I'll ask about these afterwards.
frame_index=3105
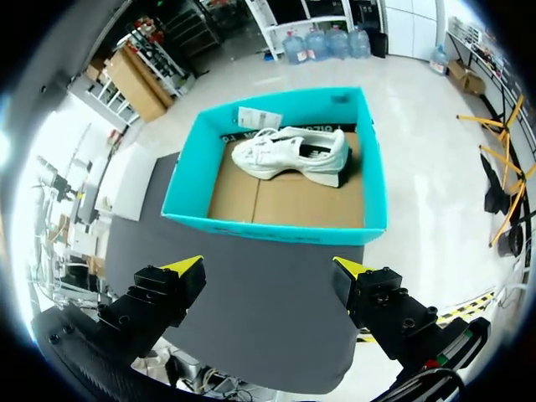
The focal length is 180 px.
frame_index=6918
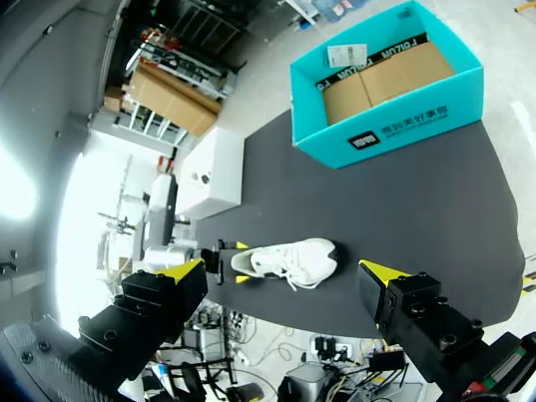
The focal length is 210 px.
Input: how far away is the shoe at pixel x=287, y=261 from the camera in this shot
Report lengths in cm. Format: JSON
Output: {"estimate_cm": 46}
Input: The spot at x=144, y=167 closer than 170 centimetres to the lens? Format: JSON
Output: {"estimate": false}
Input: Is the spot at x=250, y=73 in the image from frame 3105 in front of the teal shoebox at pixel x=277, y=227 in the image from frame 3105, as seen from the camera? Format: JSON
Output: {"estimate": false}
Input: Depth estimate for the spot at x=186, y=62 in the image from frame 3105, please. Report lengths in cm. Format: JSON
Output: {"estimate_cm": 255}
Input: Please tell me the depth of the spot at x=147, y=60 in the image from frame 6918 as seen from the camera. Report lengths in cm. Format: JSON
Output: {"estimate_cm": 239}
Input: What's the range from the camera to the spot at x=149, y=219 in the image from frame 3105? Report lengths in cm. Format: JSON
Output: {"estimate_cm": 57}
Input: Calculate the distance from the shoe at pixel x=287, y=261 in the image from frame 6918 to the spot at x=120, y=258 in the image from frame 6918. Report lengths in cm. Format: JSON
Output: {"estimate_cm": 451}
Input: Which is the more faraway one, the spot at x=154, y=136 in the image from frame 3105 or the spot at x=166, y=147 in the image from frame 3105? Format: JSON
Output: {"estimate": "spot at x=154, y=136 in the image from frame 3105"}
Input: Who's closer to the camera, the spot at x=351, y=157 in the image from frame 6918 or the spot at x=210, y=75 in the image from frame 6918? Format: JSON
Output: {"estimate": "spot at x=351, y=157 in the image from frame 6918"}
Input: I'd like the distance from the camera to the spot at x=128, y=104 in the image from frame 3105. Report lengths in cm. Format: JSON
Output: {"estimate_cm": 325}
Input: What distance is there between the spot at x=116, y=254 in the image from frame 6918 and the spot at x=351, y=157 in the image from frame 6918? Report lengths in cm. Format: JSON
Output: {"estimate_cm": 471}
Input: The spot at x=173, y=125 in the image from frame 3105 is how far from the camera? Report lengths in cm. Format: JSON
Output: {"estimate_cm": 231}
